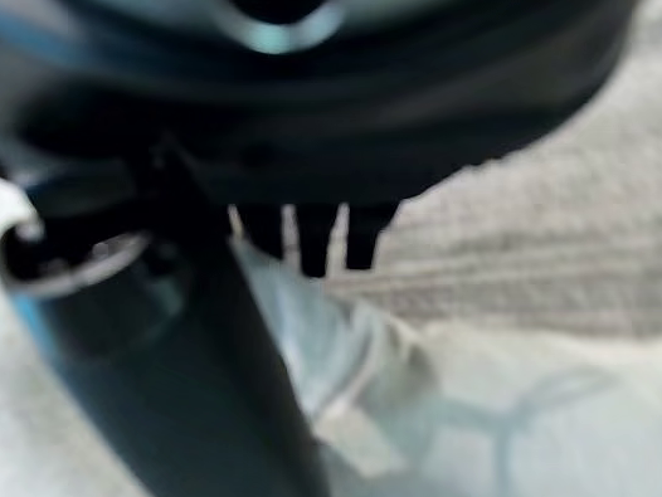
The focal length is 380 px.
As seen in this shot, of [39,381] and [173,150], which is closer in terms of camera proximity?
[173,150]

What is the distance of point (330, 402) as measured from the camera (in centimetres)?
14.6

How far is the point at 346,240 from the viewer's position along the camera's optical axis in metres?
0.15

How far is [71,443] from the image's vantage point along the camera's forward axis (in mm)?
110

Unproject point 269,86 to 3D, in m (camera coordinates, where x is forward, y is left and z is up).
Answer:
(0.048, 0.008, 0.020)

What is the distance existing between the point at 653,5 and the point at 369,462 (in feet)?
1.47

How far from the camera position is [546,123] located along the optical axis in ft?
0.21

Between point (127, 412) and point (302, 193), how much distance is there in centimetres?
4.7

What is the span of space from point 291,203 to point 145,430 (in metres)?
0.05

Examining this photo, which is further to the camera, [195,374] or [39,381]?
[39,381]

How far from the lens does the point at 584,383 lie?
0.15 m

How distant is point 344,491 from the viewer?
12.3cm

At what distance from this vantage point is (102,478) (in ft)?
0.34

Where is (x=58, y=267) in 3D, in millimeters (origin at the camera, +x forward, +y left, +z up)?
(59, 44, -3)

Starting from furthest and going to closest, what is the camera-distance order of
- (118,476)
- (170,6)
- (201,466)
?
1. (118,476)
2. (201,466)
3. (170,6)

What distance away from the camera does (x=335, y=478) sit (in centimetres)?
12.5

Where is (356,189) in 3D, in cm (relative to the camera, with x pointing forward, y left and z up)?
(6.9, -0.4, 1.0)

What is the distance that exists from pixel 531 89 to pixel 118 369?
75 mm

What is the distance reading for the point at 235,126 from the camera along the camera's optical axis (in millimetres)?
53

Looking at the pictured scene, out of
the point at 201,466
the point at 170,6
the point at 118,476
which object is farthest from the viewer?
the point at 118,476

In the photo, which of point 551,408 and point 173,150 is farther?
point 551,408

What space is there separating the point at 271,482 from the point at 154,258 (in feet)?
0.19

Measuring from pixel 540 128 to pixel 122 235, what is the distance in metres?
0.07
